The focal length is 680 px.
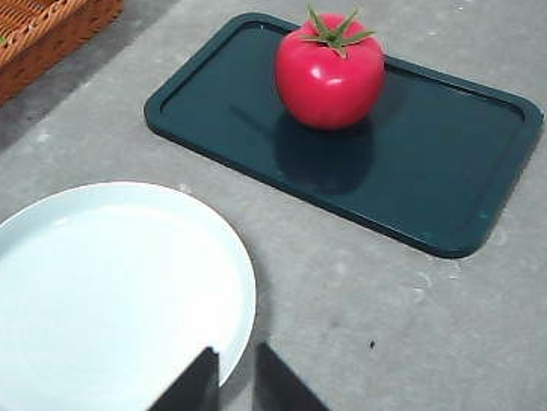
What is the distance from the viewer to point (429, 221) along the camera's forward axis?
452 millimetres

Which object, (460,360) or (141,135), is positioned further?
(141,135)

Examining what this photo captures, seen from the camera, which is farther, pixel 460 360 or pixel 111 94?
pixel 111 94

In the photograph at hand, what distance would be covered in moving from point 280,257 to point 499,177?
161 millimetres

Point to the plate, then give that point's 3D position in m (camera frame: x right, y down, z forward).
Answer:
(97, 315), at (-0.106, 0.066, 0.405)

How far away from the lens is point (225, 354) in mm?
384

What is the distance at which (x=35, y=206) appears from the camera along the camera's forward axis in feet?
1.446

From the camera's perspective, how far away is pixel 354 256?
440mm

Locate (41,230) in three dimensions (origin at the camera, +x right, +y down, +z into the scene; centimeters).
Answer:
(-15.3, 1.6, 44.1)

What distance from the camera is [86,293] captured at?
16.33 inches

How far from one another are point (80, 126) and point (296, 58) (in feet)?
0.579

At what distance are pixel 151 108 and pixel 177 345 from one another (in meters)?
0.205

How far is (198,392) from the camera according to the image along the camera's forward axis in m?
0.101

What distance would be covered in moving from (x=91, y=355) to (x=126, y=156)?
16.4 centimetres

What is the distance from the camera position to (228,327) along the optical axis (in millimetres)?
396

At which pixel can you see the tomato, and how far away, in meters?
[330, 74], 0.458 meters

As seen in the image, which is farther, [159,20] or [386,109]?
[159,20]

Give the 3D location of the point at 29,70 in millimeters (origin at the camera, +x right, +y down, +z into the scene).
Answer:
(-193, -107, 531)

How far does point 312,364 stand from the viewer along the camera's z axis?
1.284 ft
